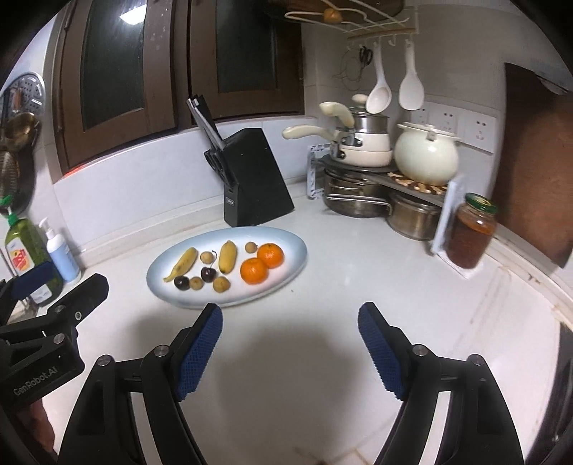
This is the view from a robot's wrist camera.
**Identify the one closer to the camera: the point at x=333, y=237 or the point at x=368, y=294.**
The point at x=368, y=294

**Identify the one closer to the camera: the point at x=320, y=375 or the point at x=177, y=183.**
The point at x=320, y=375

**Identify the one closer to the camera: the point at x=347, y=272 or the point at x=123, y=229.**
The point at x=347, y=272

